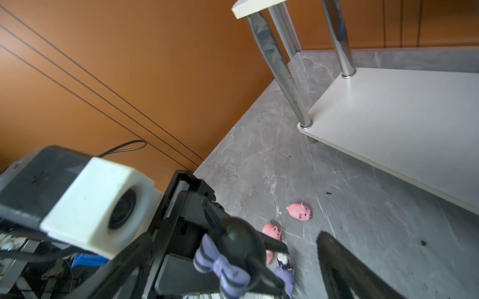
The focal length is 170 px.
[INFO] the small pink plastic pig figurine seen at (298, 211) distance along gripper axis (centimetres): 19.6
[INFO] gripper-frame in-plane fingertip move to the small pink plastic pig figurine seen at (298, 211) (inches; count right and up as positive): [+5.5, -7.5]
